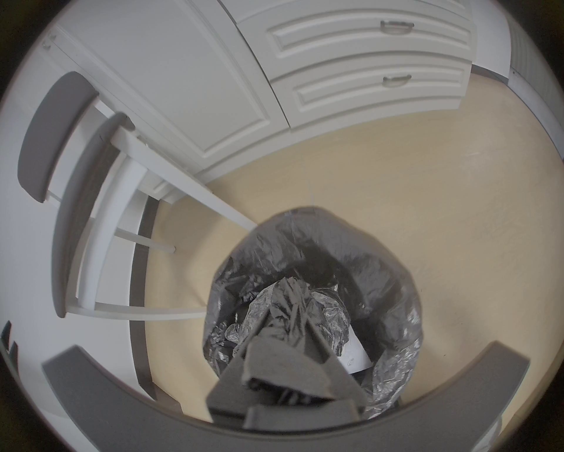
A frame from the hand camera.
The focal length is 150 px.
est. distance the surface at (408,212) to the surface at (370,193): 0.11 m
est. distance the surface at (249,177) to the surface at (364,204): 0.43 m
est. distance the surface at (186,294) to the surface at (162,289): 0.22 m
